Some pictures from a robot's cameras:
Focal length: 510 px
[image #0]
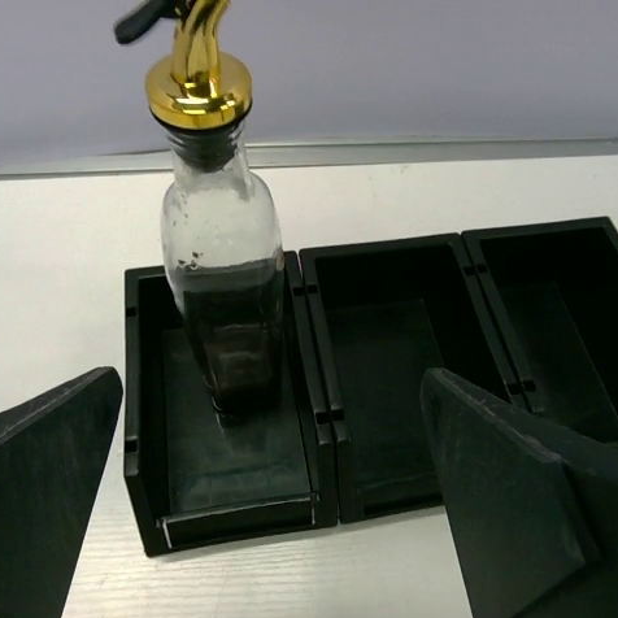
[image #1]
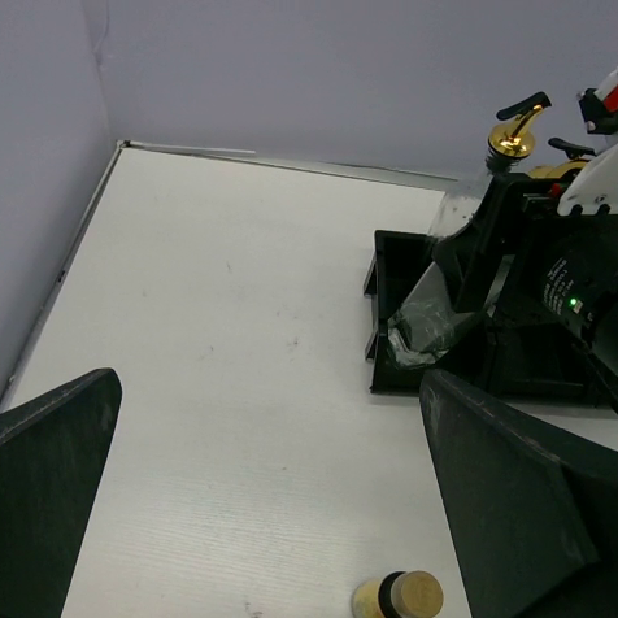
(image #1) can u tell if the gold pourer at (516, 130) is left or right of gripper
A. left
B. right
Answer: B. right
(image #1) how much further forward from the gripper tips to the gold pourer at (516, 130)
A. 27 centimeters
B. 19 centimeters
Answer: A. 27 centimeters
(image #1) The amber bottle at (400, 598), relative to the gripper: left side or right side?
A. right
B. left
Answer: A. right
